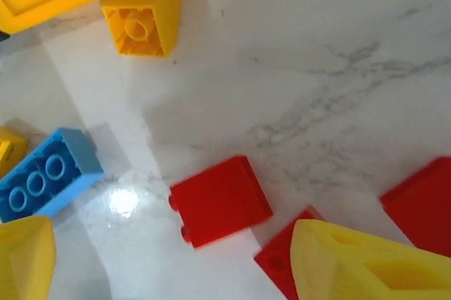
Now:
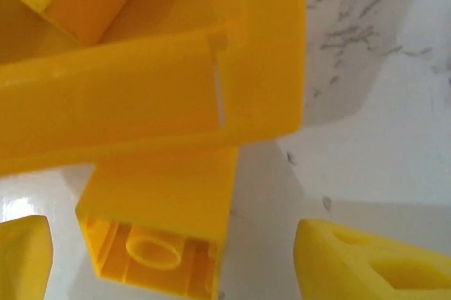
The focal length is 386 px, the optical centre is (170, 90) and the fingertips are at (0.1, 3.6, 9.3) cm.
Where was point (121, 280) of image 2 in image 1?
[128, 54]
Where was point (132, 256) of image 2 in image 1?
[130, 36]
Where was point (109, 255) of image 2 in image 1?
[122, 41]
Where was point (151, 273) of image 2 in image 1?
[139, 46]
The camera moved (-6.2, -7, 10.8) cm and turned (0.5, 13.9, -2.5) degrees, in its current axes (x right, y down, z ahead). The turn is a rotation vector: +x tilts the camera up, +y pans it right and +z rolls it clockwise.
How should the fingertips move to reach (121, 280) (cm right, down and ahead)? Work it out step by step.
Same point in image 1: (128, 54)
Lens distortion: small
Corrected for the turn = (128, 54) rotated by (-0.5, -13.9, 2.5) degrees = (30, 51)
Parallax in y = 51 − 280 = -229 px
Pixels from centre = 51 − 90 = -39 px
Depth = (focal length × move down − pixels from centre × move ahead) / parallax = (386 × (-7) − (-39) × 10.8) / (-229) = (-2702 − (-421.2)) / (-229) = -2280.8 / (-229) = 10.0 cm
Right of the camera = (x − centre x) × depth / focal length = (121 − 170) × 10.0 / 386 = -1.3 cm
Down from the camera = (y − centre y) × depth / focal length = (280 − 90) × 10.0 / 386 = 4.9 cm
From the fingertips = (right, down, depth) − fingertips = (-1.3, 4.9, 10.0) − (0.1, 3.6, 9.3) = (-1.4, 1.3, 0.7) cm
Between the fingers? maybe
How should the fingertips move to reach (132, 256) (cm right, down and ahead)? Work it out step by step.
Same point in image 1: (130, 36)
Lens distortion: small
Corrected for the turn = (130, 36) rotated by (-0.5, -13.9, 2.5) degrees = (34, 33)
Parallax in y = 33 − 256 = -223 px
Pixels from centre = 33 − 90 = -57 px
Depth = (focal length × move down − pixels from centre × move ahead) / parallax = (386 × (-7) − (-57) × 10.8) / (-223) = (-2702 − (-615.6)) / (-223) = -2086.4 / (-223) = 9.4 cm
Right of the camera = (x − centre x) × depth / focal length = (132 − 170) × 9.4 / 386 = -0.9 cm
Down from the camera = (y − centre y) × depth / focal length = (256 − 90) × 9.4 / 386 = 4.0 cm
From the fingertips = (right, down, depth) − fingertips = (-0.9, 4.0, 9.4) − (0.1, 3.6, 9.3) = (-1.0, 0.4, 0.1) cm
Between the fingers? yes
